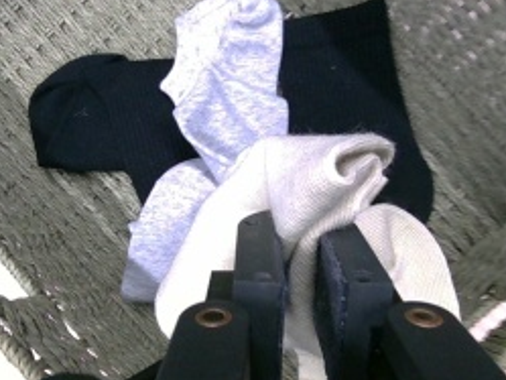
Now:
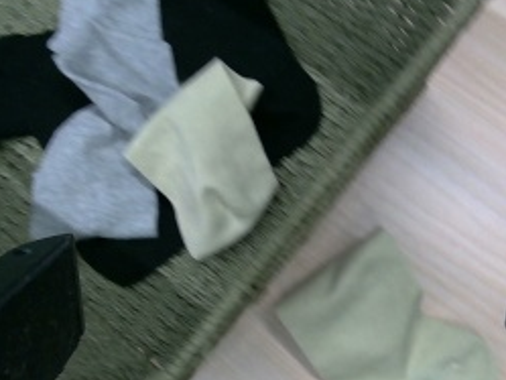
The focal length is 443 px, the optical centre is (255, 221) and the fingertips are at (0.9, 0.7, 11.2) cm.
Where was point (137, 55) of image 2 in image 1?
[253, 112]
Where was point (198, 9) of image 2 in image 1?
[321, 63]
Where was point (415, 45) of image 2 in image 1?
out of view
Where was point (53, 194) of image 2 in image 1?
[150, 253]
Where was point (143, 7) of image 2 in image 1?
[264, 53]
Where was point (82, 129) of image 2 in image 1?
[188, 190]
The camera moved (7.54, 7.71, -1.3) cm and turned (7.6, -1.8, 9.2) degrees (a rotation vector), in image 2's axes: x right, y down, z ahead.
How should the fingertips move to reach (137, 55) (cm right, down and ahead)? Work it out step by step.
Same point in image 1: (253, 112)
Lens distortion: small
With the camera's turn undone = (253, 112) rotated by (-7.6, 1.8, -9.2) degrees = (254, 173)
Parallax in y = 173 - 55 = 118 px
Pixels from centre = 173 - 221 = -48 px
Depth = (focal length × move down - pixels from centre × move ahead) / parallax = (443 × 7.71 - (-48) × (-1.3)) / 118 = (3415.53 - 62.4) / 118 = 3353.13 / 118 = 28.4 cm
Right of the camera = (x - centre x) × depth / focal length = (137 - 255) × 28.4 / 443 = -7.6 cm
Down from the camera = (y - centre y) × depth / focal length = (55 - 221) × 28.4 / 443 = -10.6 cm
Offset = (right, down, depth) - fingertips = (-7.6, -10.6, 28.4) - (0.9, 0.7, 11.2) = (-8.5, -11.3, 17.2) cm
Is that point where the fingertips would close? no
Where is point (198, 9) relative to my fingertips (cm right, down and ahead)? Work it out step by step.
Same point in image 1: (321, 63)
Lens distortion: small
With the camera's turn undone = (321, 63) rotated by (-7.6, 1.8, -9.2) degrees = (312, 117)
Parallax in x = 312 - 198 = 114 px
Pixels from centre = 312 - 255 = 57 px
Depth = (focal length × move right - pixels from centre × move ahead) / parallax = (443 × 7.54 - 57 × (-1.3)) / 114 = (3340.22 - (-74.1)) / 114 = 3414.32 / 114 = 30.0 cm
Right of the camera = (x - centre x) × depth / focal length = (198 - 255) × 30.0 / 443 = -3.9 cm
Down from the camera = (y - centre y) × depth / focal length = (9 - 221) × 30.0 / 443 = -14.4 cm
Offset = (right, down, depth) - fingertips = (-3.9, -14.4, 30.0) - (0.9, 0.7, 11.2) = (-4.8, -15.1, 18.8) cm
Is that point where the fingertips would close? no
